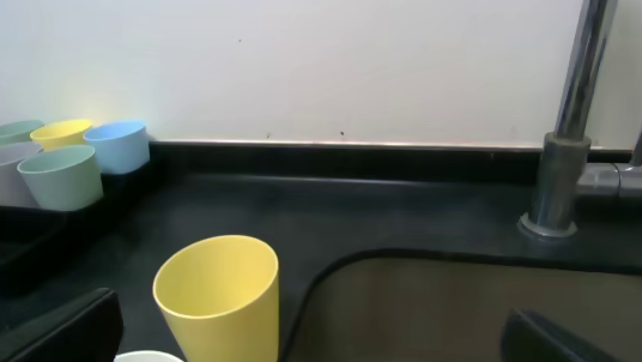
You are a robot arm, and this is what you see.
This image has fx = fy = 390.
[INFO] camera depth of point (x=323, y=41) (mm): 453
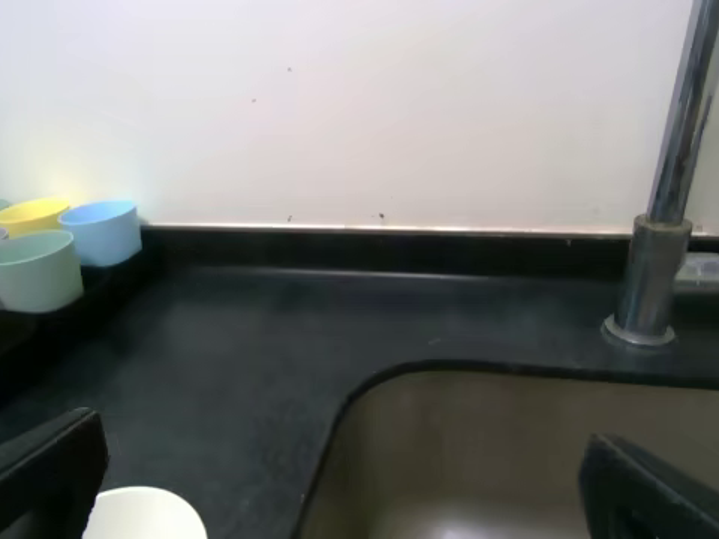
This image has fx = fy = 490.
[INFO] camera depth of point (x=167, y=93) (mm): 486
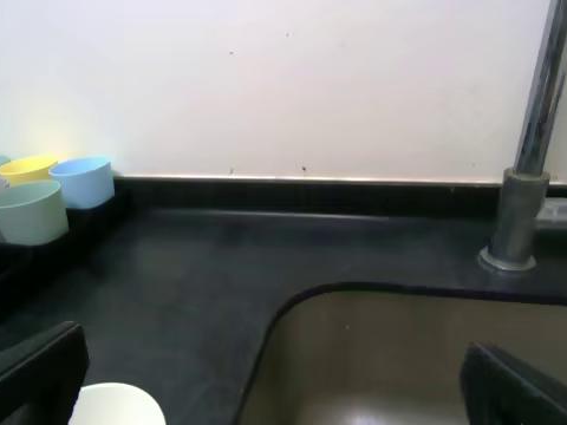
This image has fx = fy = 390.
[INFO] camera depth of point (x=184, y=266) (mm): 424
